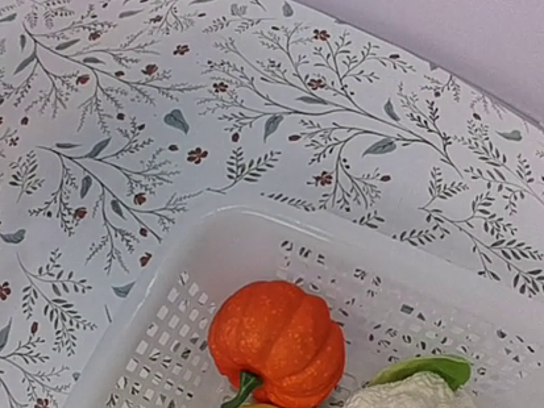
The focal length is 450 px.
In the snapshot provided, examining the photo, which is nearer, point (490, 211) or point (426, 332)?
point (426, 332)

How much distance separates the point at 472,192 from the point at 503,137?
7.9cm

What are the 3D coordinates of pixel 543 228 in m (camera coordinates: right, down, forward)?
(0.230, 0.017, 0.333)

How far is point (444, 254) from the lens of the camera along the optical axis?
0.324m

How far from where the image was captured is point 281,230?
0.228 meters

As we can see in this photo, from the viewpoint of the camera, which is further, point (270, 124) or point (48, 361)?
point (270, 124)

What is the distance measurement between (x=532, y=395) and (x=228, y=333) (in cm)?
18.0

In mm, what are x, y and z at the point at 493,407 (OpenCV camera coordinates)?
(140, 124, 236)

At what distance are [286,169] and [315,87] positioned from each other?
9.7 cm

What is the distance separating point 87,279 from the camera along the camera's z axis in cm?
32.1

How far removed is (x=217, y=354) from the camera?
23.5 cm

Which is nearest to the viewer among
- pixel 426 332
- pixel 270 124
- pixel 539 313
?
pixel 539 313

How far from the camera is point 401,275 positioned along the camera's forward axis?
0.213 meters

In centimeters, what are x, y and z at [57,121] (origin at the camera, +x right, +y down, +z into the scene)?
(-21.0, -8.4, 40.3)

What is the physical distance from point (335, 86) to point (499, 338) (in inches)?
10.94

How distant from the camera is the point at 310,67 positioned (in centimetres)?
42.4

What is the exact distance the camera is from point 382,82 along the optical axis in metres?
0.413

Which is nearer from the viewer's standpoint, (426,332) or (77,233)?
(426,332)

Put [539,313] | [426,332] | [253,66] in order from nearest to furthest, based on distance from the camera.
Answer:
[539,313] → [426,332] → [253,66]

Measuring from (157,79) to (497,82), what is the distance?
13.45 inches

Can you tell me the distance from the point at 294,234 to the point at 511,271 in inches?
7.91

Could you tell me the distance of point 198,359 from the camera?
259 mm

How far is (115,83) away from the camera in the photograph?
42.5 centimetres
